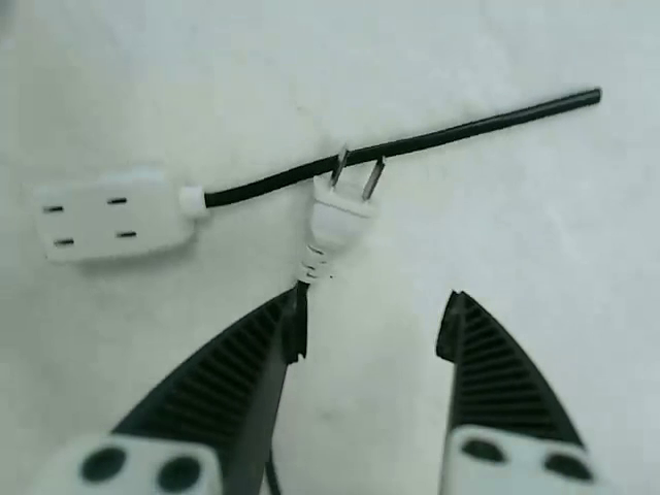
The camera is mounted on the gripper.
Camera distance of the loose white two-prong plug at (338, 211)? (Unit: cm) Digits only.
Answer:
16.8
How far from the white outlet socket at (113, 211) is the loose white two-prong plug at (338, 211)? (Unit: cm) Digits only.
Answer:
7.5
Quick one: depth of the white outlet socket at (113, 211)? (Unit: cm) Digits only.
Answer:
15.2
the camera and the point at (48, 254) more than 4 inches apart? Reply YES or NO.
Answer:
YES
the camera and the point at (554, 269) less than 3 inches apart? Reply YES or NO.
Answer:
NO
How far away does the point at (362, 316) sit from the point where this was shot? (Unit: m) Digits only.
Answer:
0.180
